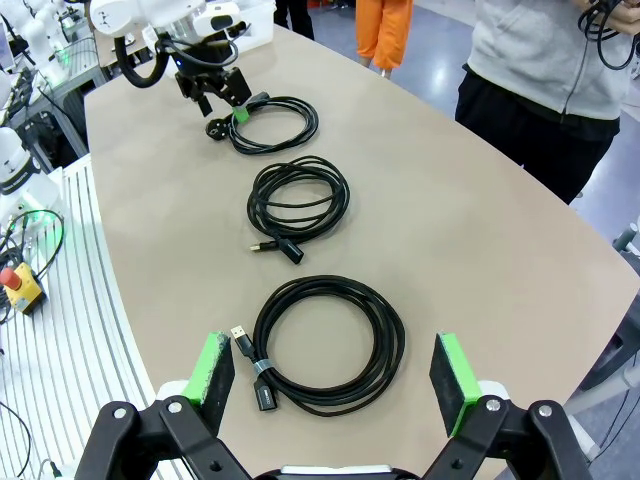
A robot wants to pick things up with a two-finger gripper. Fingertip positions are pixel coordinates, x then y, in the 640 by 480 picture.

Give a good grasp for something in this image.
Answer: [[241, 218], [275, 211]]

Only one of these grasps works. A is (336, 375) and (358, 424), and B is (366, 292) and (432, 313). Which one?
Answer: A

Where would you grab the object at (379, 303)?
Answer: [[361, 334], [409, 321]]

